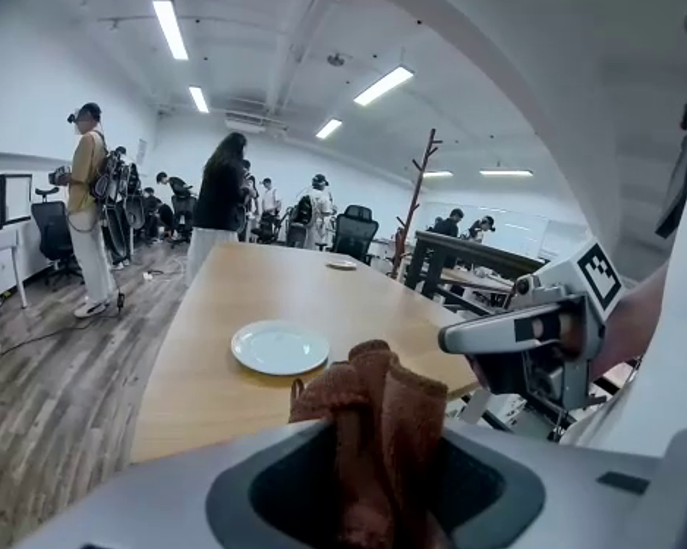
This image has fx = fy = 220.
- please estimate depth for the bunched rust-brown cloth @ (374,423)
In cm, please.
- Somewhere near 8.6 cm.
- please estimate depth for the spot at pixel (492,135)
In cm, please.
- Somewhere near 301.4 cm.
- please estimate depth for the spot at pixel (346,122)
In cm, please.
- Somewhere near 414.3 cm.
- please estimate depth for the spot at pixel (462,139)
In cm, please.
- Somewhere near 350.4 cm.
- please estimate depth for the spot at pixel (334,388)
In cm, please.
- Somewhere near 9.8 cm.
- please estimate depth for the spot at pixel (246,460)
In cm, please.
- Somewhere near 5.7 cm.
